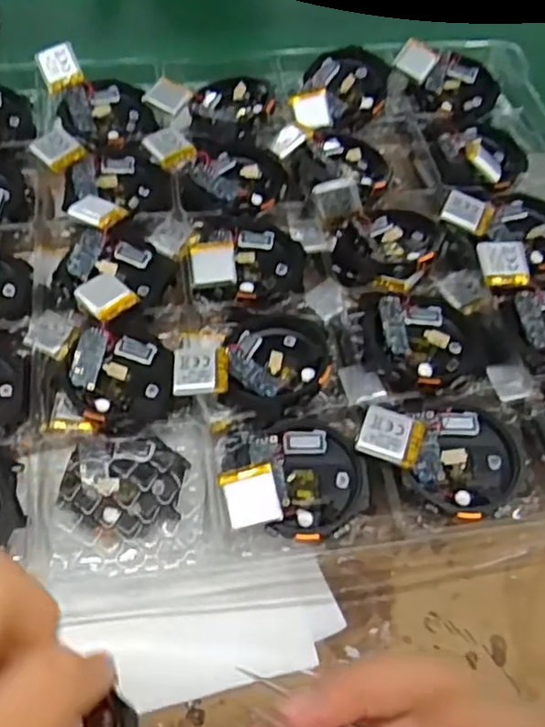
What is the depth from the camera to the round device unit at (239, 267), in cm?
32.3
